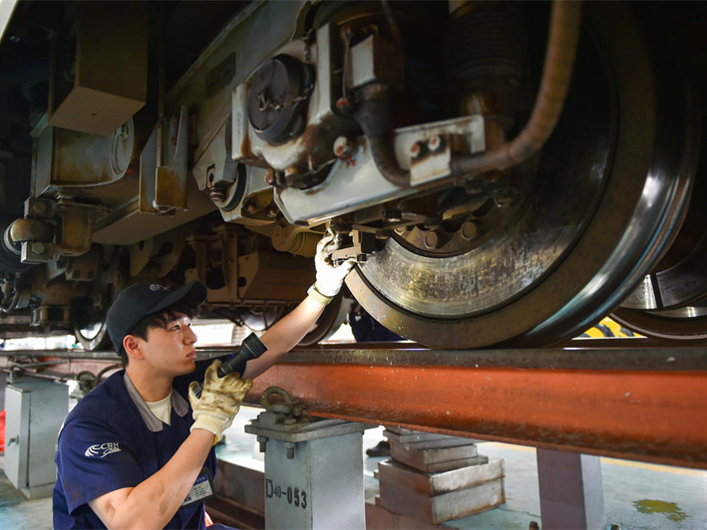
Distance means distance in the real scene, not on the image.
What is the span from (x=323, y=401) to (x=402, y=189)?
895mm

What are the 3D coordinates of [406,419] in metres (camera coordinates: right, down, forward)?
(0.13, 0.39, 1.32)

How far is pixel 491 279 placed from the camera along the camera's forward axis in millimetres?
1381

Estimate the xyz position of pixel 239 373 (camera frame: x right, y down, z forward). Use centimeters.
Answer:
(-38, 36, 174)

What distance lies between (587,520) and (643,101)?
240 cm

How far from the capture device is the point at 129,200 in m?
2.64

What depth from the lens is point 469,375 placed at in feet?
4.13

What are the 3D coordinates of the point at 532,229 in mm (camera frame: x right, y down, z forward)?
(447, -88, 1311)

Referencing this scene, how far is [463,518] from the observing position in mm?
3609

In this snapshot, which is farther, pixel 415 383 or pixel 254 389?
pixel 254 389

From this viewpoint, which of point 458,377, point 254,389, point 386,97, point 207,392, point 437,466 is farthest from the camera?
point 437,466

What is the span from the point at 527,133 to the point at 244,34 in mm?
1068

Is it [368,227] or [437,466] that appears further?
[437,466]

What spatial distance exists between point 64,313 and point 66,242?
2212 mm

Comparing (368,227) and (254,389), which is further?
(254,389)

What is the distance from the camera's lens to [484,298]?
4.56 ft

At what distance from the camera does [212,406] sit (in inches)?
59.5

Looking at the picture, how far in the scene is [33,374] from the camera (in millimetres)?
4548

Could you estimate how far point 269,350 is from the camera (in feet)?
6.37

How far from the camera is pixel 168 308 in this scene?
5.86ft

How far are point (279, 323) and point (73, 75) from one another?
1.16m

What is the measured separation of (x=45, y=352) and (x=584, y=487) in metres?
4.64

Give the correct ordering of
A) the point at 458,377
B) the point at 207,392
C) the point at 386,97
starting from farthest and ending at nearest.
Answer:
the point at 207,392 > the point at 458,377 > the point at 386,97
